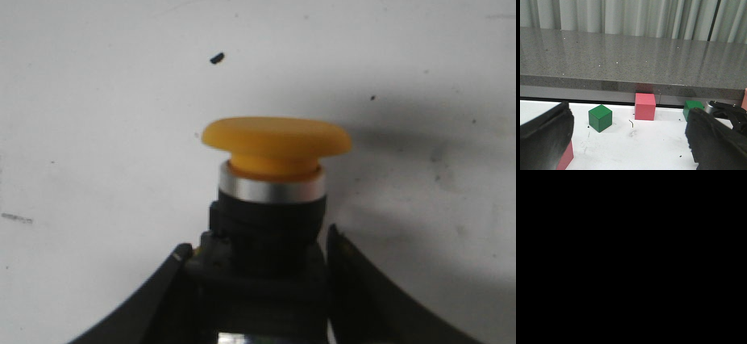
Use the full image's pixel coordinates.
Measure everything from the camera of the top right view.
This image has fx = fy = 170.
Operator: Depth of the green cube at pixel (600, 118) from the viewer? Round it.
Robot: 0.46 metres
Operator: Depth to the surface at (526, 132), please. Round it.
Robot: 0.06 metres
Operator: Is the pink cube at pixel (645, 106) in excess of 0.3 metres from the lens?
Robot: Yep
